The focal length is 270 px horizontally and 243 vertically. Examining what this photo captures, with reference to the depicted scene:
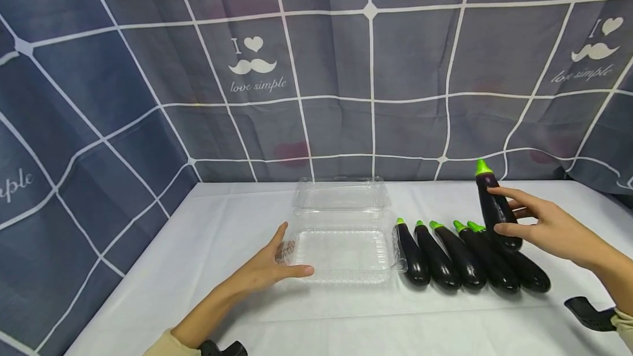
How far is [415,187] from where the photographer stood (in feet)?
2.196

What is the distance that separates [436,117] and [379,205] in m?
0.242

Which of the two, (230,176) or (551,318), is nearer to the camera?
(551,318)

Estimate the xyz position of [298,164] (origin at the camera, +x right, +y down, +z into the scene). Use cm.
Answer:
(-4.7, -3.7, 68.4)

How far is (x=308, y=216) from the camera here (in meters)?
0.582

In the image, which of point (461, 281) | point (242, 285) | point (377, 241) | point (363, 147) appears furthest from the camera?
point (363, 147)

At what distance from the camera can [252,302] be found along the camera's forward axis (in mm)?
433

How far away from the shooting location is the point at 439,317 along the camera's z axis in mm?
390

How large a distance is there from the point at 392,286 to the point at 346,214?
0.194 meters

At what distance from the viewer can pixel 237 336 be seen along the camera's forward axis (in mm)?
393

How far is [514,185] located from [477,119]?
0.207 m

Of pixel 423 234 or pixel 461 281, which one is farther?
pixel 423 234

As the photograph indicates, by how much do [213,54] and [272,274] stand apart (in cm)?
45.4

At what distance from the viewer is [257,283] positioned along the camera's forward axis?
377 mm

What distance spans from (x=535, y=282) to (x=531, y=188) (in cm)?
29.3

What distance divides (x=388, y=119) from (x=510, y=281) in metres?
0.382

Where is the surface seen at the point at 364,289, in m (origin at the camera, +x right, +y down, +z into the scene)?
(0.079, 0.206, 0.436)

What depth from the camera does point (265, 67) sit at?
1.716ft

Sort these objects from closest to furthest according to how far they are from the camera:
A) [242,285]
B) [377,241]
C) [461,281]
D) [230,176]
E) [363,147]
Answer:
[242,285] < [461,281] < [377,241] < [363,147] < [230,176]

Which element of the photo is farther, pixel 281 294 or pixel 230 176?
pixel 230 176

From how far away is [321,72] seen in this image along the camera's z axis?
0.521 metres

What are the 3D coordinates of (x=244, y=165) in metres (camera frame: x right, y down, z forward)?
(-0.186, -0.034, 0.697)

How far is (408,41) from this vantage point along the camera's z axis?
455 mm
